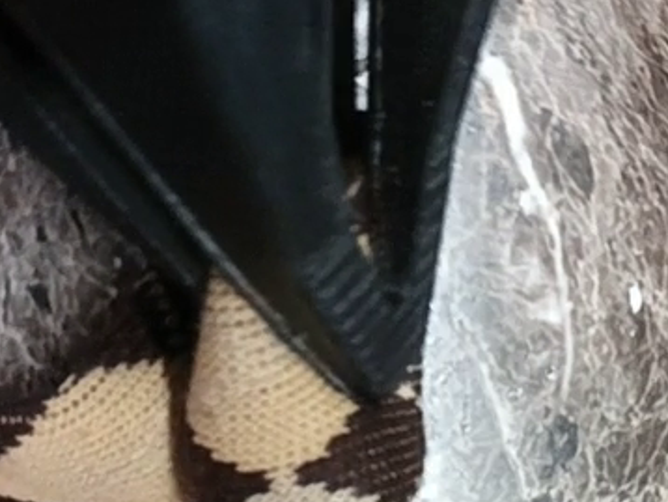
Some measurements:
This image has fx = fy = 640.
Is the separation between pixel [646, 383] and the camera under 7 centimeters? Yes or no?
No
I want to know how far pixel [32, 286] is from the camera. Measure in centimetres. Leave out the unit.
9.5
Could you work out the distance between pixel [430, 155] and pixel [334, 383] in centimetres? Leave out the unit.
3.0
